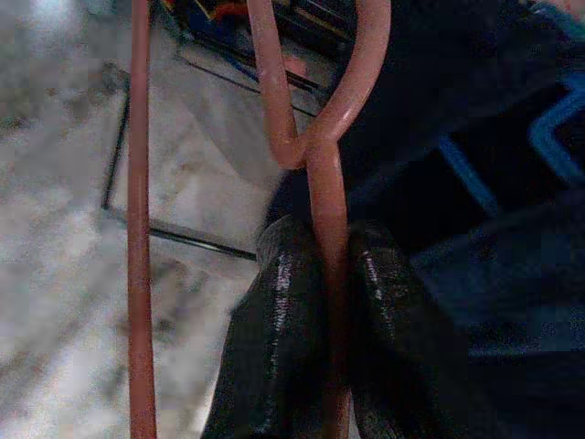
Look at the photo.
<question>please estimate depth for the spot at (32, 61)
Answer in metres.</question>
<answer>As far as I can tell, the spot at (32, 61) is 0.903 metres from the camera.</answer>
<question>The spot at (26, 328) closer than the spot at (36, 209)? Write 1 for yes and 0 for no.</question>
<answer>1</answer>
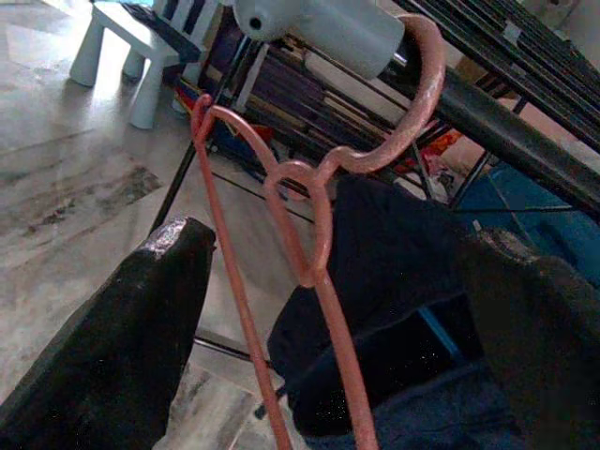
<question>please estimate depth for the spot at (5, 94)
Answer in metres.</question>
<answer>As far as I can tell, the spot at (5, 94) is 1.055 metres from the camera.</answer>
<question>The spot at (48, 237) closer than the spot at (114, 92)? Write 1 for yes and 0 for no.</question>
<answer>1</answer>
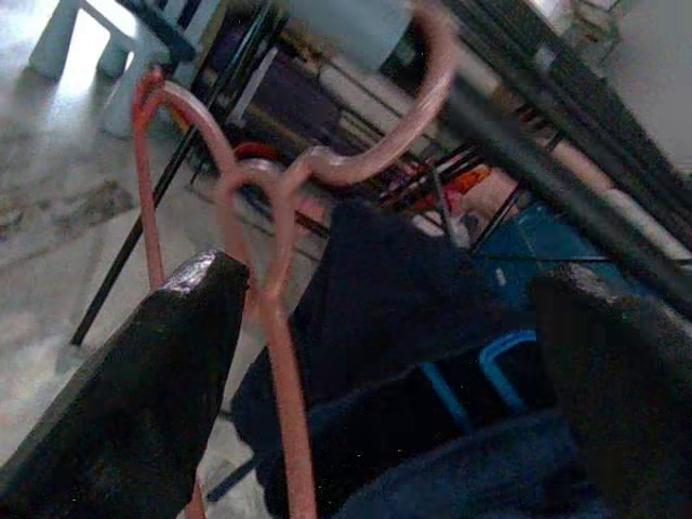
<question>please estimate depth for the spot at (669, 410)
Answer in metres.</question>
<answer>As far as I can tell, the spot at (669, 410) is 0.061 metres from the camera.</answer>
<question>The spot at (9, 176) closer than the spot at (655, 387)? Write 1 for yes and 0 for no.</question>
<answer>0</answer>
